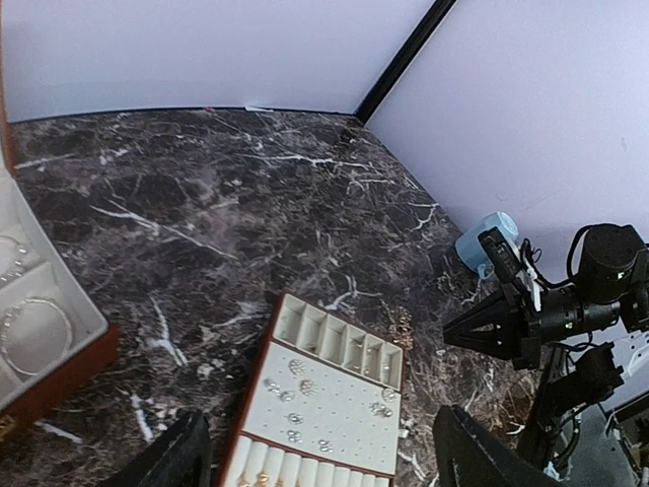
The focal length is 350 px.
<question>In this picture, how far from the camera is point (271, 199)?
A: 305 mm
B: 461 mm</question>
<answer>B</answer>
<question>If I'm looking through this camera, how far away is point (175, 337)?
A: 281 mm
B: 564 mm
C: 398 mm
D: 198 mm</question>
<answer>A</answer>
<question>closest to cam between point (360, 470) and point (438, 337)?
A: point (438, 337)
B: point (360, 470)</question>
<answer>B</answer>
